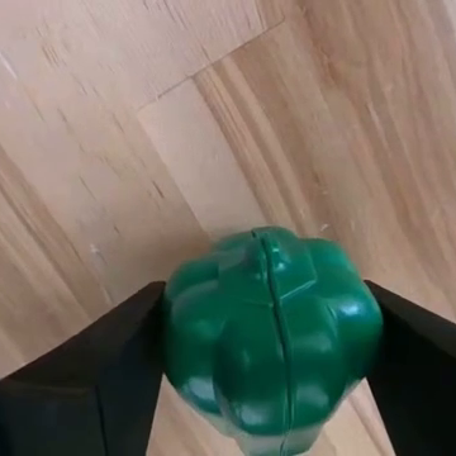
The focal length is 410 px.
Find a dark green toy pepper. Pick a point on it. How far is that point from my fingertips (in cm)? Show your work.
Where the fingertips would meet: at (267, 298), depth: about 10.9 cm
Dark green toy pepper: at (274, 318), depth: about 8.0 cm
Ahead = object depth - fingertip depth = 8.0 - 10.9 = -2.9 cm
Right of the fingertips: about -0.1 cm
Down from the fingertips: about -0.1 cm
Total distance = sqrt(ahead^2 + right^2 + down^2) = sqrt((-2.9)^2 + (-0.1)^2 + (-0.1)^2) = 2.9 cm
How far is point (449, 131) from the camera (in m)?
0.106
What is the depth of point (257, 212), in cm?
11.4
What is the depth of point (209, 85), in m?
0.104
